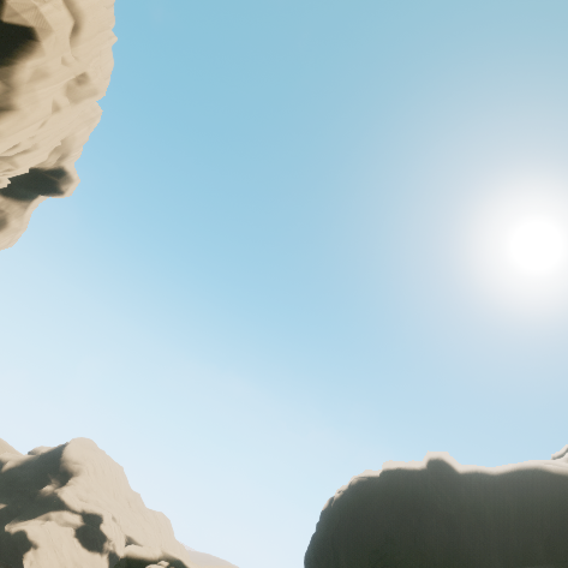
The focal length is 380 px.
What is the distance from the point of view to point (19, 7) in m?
19.8

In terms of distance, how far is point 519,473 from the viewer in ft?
81.6

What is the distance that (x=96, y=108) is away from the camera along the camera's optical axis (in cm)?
3355

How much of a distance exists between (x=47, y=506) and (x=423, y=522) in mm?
67324

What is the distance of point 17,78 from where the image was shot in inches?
895

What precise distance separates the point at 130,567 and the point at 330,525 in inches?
672

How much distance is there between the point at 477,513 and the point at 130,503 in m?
77.9

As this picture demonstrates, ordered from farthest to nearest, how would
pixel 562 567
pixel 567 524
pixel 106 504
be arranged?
1. pixel 106 504
2. pixel 567 524
3. pixel 562 567

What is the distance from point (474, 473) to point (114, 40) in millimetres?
41948

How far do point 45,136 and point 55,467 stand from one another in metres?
72.2

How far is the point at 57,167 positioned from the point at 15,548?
56574mm

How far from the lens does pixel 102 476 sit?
264ft

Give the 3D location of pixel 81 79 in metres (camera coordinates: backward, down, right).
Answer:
(-25.94, -13.32, -12.97)

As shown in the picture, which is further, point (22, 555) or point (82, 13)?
point (22, 555)

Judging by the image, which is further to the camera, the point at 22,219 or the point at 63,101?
the point at 22,219

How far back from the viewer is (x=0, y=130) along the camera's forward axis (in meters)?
24.9

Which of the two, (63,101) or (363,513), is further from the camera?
(363,513)

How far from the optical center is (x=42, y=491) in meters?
72.1

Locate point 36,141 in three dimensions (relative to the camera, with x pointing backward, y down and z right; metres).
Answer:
(-28.99, -10.32, -17.51)

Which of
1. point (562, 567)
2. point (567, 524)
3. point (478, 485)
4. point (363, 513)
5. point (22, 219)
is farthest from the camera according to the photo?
point (22, 219)

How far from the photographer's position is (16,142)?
27.1 meters

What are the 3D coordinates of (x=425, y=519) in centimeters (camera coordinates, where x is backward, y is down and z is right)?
(-2824, 1758, 1081)

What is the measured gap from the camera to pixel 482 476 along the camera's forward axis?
2697cm
